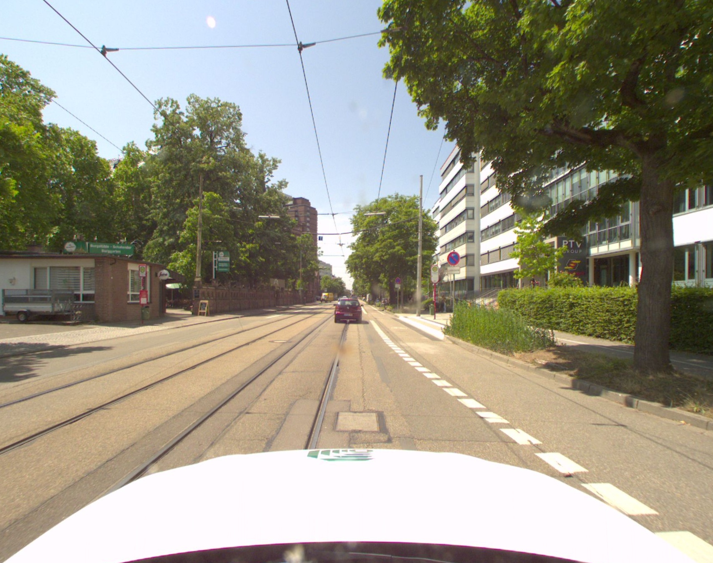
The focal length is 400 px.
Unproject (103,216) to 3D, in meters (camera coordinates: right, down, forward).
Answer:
(-30.42, -7.62, 47.14)

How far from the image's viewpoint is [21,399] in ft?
18.7

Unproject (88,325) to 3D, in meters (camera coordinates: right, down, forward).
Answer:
(-12.99, 2.08, 18.78)

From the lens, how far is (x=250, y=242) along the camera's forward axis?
5315 centimetres

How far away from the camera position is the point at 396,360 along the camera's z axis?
31.9ft

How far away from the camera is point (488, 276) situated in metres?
54.2

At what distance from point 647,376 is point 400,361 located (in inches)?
180

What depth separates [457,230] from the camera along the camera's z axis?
5922 centimetres

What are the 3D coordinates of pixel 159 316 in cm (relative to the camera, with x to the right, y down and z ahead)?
(-1305, 230, 2602)

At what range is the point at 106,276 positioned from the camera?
1986 centimetres

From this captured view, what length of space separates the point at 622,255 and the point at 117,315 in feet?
102

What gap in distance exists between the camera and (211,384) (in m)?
6.80

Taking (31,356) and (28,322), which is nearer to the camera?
(31,356)

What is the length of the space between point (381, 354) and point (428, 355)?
1.36 m

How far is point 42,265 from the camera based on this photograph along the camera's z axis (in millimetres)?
19778

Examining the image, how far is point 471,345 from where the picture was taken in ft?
42.6

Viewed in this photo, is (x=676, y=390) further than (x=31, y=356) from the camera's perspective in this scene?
No

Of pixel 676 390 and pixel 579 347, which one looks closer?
pixel 676 390

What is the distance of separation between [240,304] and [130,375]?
3319 cm

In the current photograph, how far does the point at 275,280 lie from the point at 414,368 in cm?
6540

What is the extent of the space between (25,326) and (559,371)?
66.8 ft

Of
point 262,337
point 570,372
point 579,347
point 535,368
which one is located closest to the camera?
point 570,372

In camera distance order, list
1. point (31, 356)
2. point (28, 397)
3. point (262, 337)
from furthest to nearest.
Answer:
point (262, 337) → point (31, 356) → point (28, 397)
